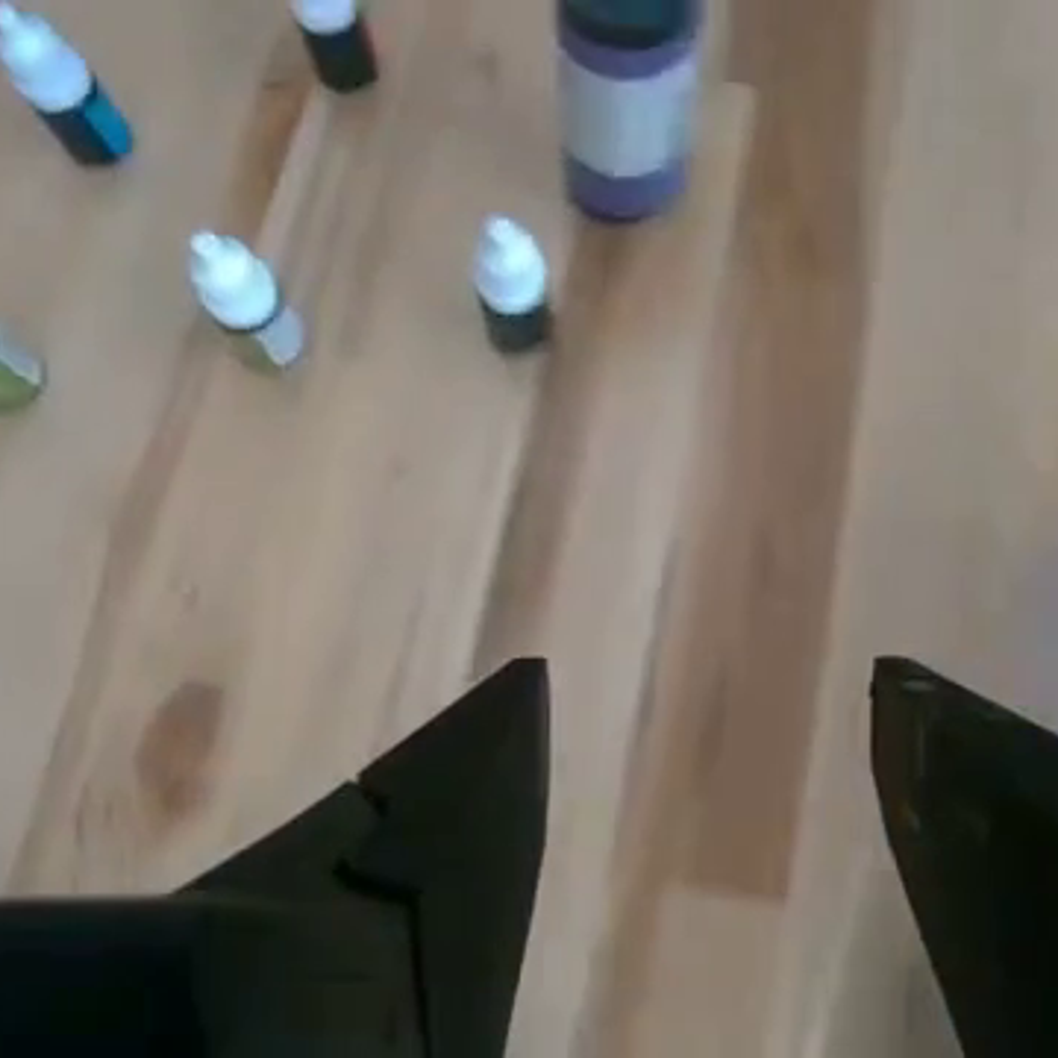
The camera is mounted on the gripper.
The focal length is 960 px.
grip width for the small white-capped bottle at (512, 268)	1.7 cm
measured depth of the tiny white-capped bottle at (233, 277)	22.2 cm
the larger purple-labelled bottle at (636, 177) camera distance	25.5 cm
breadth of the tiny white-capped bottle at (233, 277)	1.7 cm
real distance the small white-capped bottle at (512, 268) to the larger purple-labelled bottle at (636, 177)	5.2 cm
